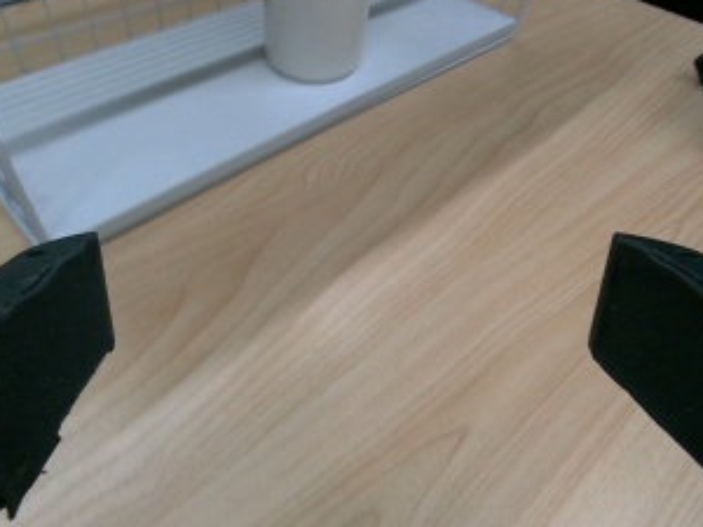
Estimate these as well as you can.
how far away is the white cup at x=315, y=29 from pixel x=666, y=155
No need to be exact.
249 millimetres
how far away is pixel x=493, y=113 from pixel x=572, y=50
No need to be exact.
141 millimetres
how far away is pixel x=104, y=399 from pixel x=451, y=523
No need to be exact.
142 millimetres
how far away is pixel x=45, y=359 from pixel x=591, y=237
No need to be exact.
287 millimetres
I'd like to know which is nearer the camera: pixel x=493, y=113 or the white cup at x=315, y=29.
the white cup at x=315, y=29
Is pixel x=666, y=155 or is pixel x=104, y=399 the farther one from the camera?
pixel x=666, y=155
Please identify which of pixel x=451, y=523 and pixel x=572, y=50 is nearest the camera.
pixel x=451, y=523
